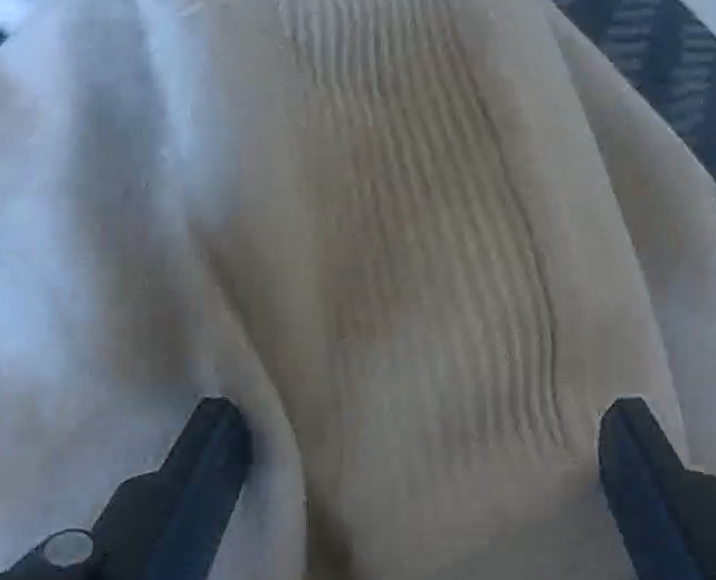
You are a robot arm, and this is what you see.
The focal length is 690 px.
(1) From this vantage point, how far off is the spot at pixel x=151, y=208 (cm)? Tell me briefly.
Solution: The spot at pixel x=151, y=208 sits about 12.5 cm away.
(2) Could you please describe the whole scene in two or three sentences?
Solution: A piece of beige fabric with soft folds fills most of the view, with a band of fine, wavy ridges running down its middle. Two dark gripper fingers reach in from the lower left and lower right. A dark, striped surface shows in the upper right corner.
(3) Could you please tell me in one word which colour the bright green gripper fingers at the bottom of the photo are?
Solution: Black
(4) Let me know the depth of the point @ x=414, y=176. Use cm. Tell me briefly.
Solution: That's 13.3 cm.
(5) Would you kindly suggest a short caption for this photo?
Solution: Gripper poised over rippled cloth
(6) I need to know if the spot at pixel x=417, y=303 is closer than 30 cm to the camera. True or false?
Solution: True
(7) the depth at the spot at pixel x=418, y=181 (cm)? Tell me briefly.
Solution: It's about 13.3 cm away.
